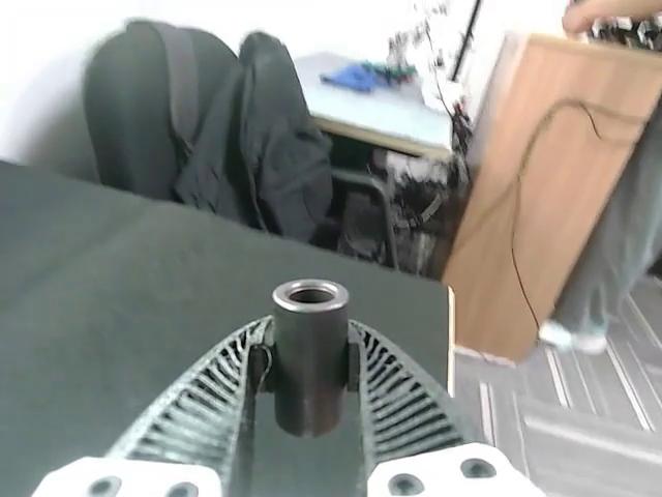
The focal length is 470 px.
Input: Could you tell me how far apart the dark jacket @ <253, 135> and the wooden cabinet @ <548, 176> really are? Roughly is fine. Spell it out.
Output: Sixty-eight centimetres
Input: From this photo, how wide is the dark grey sleeve @ <309, 352>? Roughly is fine. Spell it out.
Output: Two centimetres
Input: What's the physical length of the dark grey sleeve @ <309, 352>? Roughly is fine. Spell it out.
Output: Four centimetres
Input: I want the one farther from the camera, the dark jacket @ <253, 135> or the dark grey sleeve @ <309, 352>.
Output: The dark jacket
